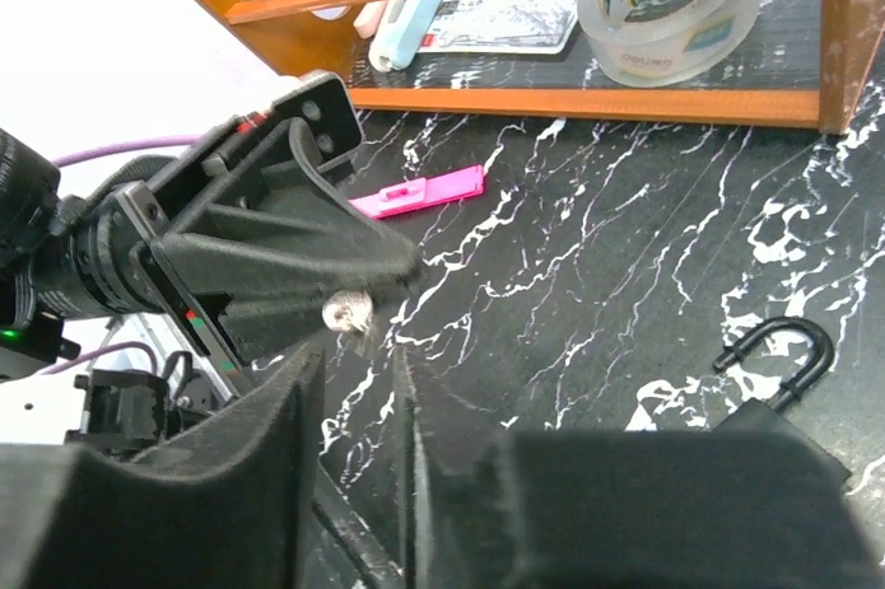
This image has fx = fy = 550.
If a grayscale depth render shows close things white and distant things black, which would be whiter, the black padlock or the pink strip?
the black padlock
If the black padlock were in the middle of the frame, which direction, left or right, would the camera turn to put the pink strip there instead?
left
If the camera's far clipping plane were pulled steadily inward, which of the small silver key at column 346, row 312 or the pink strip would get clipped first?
the pink strip
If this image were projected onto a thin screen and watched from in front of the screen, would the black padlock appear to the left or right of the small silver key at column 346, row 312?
right
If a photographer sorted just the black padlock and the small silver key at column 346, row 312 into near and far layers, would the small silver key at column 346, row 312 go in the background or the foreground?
the foreground
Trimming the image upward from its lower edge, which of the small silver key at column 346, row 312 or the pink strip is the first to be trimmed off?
the small silver key
